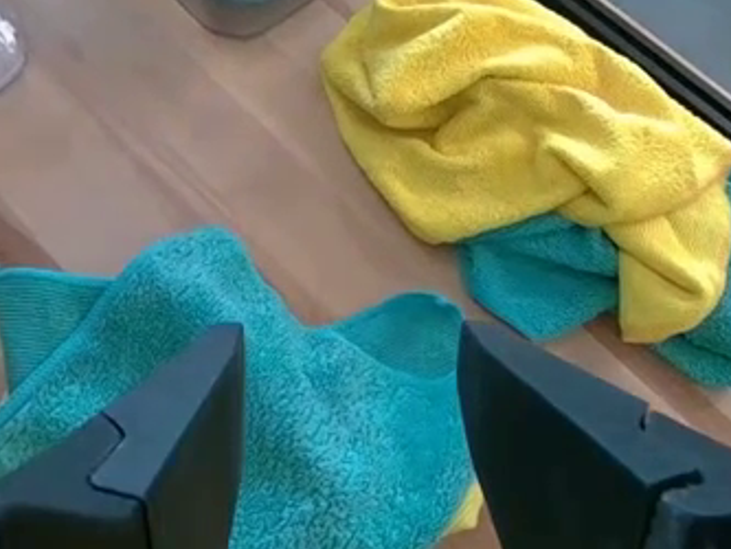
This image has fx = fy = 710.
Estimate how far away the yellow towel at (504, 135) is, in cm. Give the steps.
True span ≈ 23.3 cm
Opposite edges: (340, 35), (724, 270)
Span in the image = √((724 - 340)² + (270 - 35)²) = 450 px
Depth = focal length × true span / span in the image = 710 × 23.3 / 450 = 36.8 cm
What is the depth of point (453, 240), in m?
0.37
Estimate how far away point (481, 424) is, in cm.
9.5
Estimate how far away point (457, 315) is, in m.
0.36
